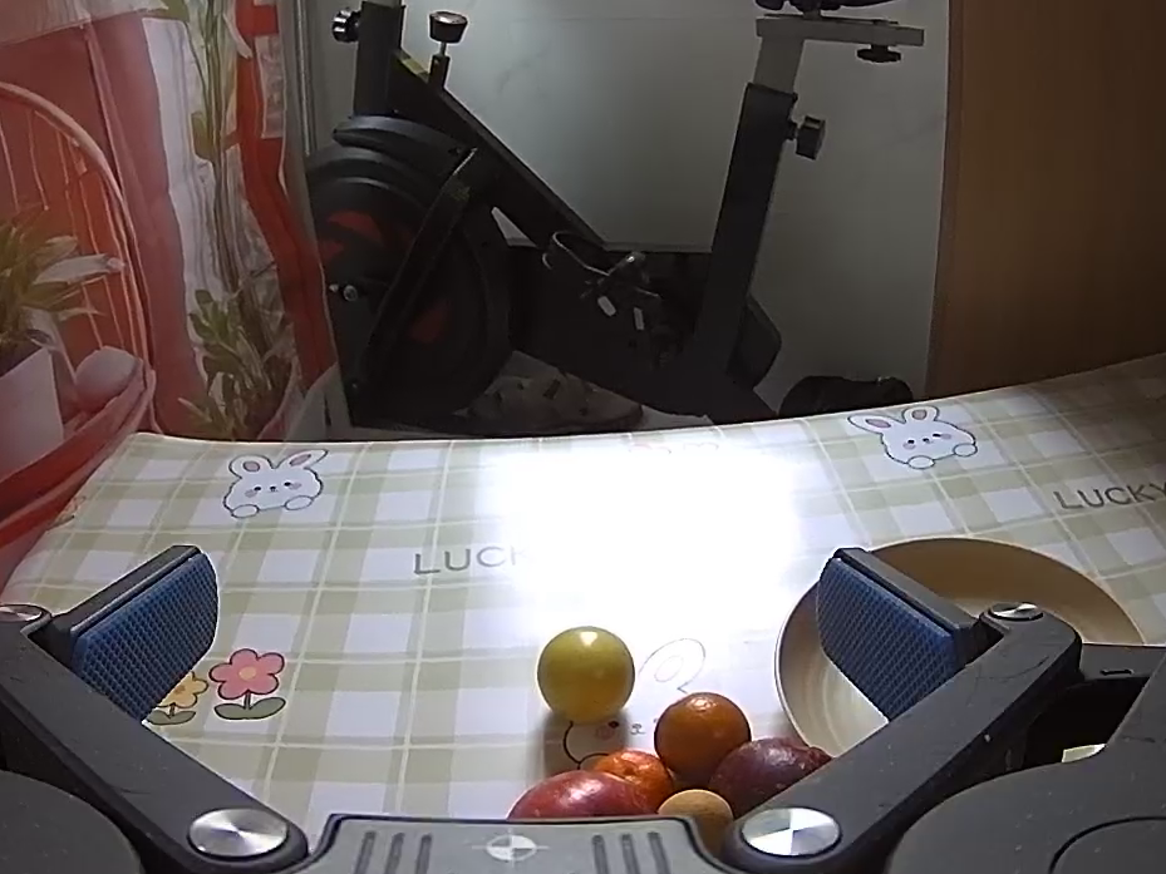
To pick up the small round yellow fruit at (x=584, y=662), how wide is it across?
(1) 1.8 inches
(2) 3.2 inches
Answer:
1
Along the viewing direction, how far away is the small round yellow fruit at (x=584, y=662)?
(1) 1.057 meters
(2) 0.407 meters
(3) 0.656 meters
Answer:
2
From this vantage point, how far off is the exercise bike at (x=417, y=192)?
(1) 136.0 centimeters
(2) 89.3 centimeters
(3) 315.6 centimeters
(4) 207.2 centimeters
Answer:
1
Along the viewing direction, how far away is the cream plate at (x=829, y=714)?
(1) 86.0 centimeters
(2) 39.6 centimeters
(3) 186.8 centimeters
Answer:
2
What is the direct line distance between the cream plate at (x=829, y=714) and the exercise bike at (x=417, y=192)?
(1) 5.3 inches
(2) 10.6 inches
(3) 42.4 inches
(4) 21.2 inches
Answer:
3
